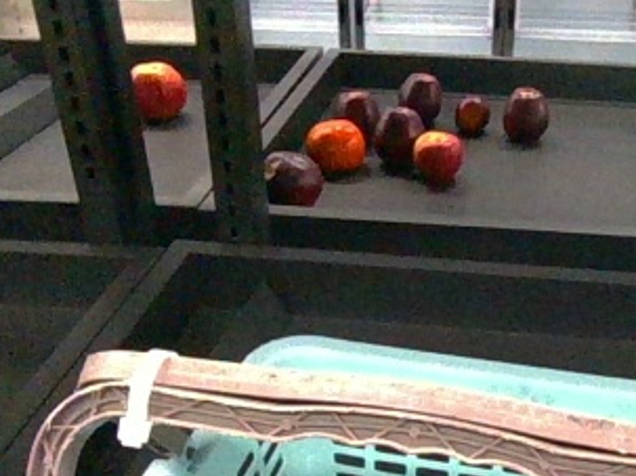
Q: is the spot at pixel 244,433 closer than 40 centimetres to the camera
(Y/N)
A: Y.
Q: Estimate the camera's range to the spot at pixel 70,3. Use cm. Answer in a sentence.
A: The distance from the camera to the spot at pixel 70,3 comes out to 85.1 centimetres.
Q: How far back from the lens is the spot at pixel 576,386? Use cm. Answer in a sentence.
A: Relative to the camera, the spot at pixel 576,386 sits at a depth of 46.7 centimetres.
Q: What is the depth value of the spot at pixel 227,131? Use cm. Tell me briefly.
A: The depth of the spot at pixel 227,131 is 87.9 centimetres.
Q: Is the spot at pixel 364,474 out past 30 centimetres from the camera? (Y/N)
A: Y.
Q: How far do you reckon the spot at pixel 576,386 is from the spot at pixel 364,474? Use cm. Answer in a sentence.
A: The vector from the spot at pixel 576,386 to the spot at pixel 364,474 has a length of 15.9 centimetres.
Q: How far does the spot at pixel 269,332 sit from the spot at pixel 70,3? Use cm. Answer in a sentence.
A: The direct distance between the spot at pixel 70,3 and the spot at pixel 269,332 works out to 36.2 centimetres.
